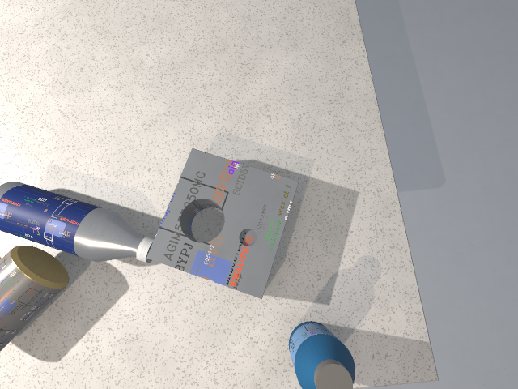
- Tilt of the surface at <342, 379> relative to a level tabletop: 0 deg
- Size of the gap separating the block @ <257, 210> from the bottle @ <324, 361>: 2.2 inches
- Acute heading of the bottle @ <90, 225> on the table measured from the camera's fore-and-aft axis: 68 deg
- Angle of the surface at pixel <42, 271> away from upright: 0 deg
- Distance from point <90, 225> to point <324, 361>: 11.4 inches
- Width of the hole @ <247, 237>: 0.8 inches
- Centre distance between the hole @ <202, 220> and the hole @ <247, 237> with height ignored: 2.3 inches
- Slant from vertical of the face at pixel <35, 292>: 37 deg
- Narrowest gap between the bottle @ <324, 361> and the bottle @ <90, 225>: 7.7 inches
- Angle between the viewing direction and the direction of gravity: 14 deg
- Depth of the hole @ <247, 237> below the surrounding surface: 0.2 inches
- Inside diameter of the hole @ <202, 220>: 2.1 inches
